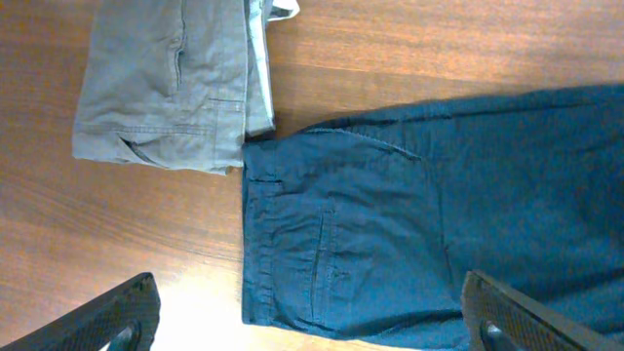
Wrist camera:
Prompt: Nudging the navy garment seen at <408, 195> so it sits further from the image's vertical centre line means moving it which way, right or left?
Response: right

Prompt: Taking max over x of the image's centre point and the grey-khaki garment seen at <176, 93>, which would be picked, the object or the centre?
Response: the centre

